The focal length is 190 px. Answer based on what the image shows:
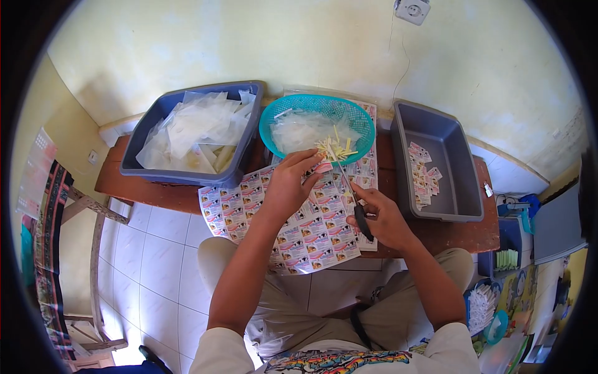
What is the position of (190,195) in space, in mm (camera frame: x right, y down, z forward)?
(-352, 4, 534)

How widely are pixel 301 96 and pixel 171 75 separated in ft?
1.677

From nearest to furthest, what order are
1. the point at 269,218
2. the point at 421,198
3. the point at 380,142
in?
1. the point at 269,218
2. the point at 421,198
3. the point at 380,142

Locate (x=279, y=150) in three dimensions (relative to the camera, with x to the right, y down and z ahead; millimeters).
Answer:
(-60, -119, 507)

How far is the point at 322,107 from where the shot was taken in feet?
1.904

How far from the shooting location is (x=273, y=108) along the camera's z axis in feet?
1.713

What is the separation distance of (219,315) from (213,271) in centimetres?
10.2

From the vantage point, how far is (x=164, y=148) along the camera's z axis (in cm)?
49.3

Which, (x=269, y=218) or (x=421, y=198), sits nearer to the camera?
(x=269, y=218)

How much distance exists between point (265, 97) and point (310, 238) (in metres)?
0.498

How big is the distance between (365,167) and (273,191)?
1.130 ft

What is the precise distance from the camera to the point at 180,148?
1.440ft

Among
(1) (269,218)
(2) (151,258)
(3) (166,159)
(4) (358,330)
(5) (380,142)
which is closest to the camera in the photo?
(1) (269,218)

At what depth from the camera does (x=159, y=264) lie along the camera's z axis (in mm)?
715

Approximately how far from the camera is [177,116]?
51.6 centimetres

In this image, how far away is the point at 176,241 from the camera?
2.540ft

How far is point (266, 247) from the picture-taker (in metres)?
0.316

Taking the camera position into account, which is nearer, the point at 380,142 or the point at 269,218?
the point at 269,218

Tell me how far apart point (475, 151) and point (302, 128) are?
2.487 feet

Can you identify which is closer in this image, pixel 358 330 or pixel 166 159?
pixel 358 330

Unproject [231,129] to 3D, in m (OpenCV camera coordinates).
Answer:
(-0.218, -0.200, 0.538)

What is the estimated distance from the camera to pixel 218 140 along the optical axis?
474 mm

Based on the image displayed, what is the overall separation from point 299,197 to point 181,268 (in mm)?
765
